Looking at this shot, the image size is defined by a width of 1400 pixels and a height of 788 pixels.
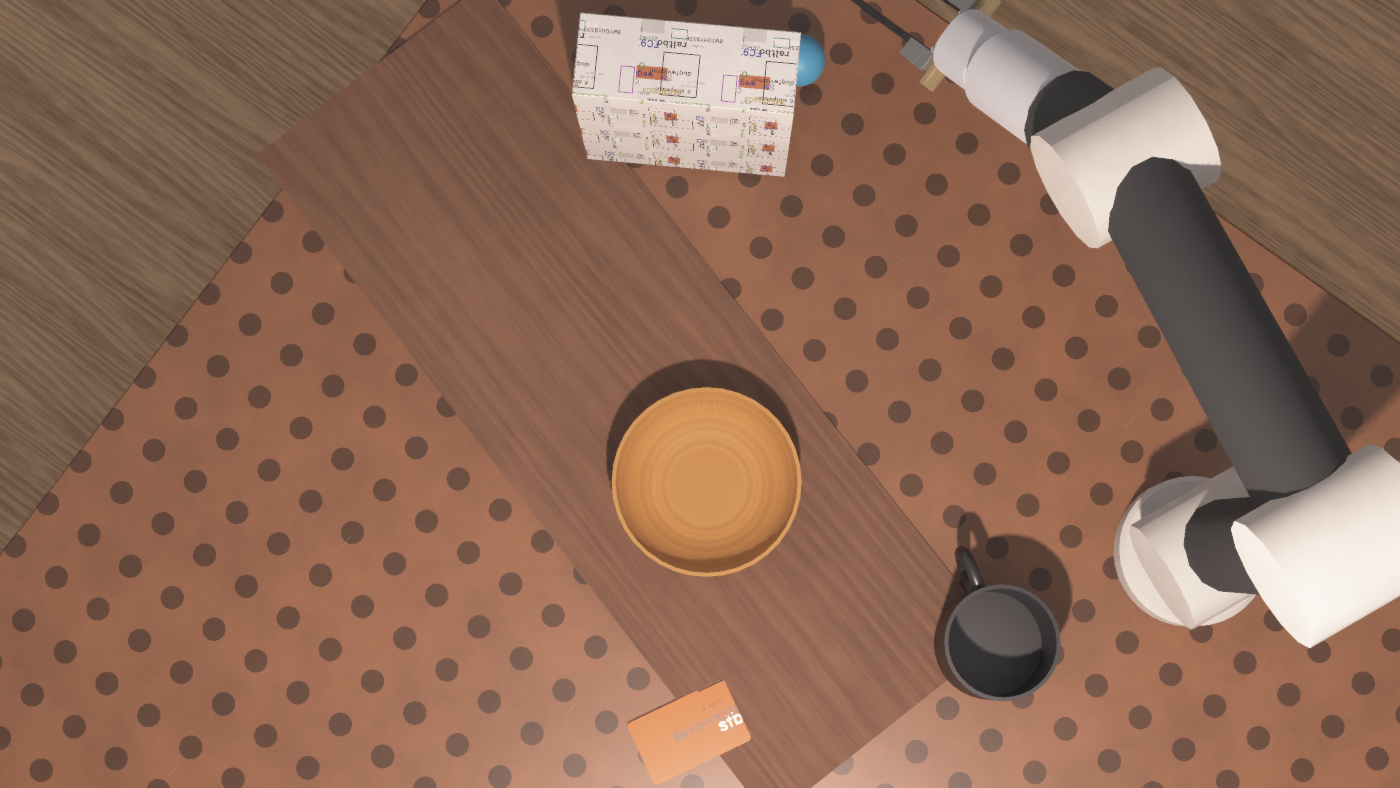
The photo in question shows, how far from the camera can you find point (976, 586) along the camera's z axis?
1.80m

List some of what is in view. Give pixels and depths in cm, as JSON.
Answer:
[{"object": "bowl", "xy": [706, 482], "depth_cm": 187.8}, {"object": "box", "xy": [685, 93], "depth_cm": 169.8}]

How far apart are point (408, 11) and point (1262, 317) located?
1.53m

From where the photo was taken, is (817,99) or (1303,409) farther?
(817,99)

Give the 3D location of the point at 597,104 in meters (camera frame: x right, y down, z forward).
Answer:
(-0.076, -0.215, 1.721)

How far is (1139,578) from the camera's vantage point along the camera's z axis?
1839mm

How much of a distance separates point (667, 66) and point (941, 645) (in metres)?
0.50

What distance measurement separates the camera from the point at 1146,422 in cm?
188.9

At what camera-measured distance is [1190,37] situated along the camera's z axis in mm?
2783

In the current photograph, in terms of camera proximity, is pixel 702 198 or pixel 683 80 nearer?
pixel 683 80

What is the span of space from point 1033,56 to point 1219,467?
41.3 cm

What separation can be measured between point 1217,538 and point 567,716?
0.55 m

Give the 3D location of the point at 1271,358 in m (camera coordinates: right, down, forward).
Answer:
(0.367, -0.023, 1.489)

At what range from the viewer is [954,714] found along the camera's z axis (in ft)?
6.11

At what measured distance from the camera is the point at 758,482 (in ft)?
6.16

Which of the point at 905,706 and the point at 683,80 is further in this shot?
the point at 905,706

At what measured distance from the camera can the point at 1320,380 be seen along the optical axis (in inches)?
74.49

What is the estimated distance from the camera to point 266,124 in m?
2.78
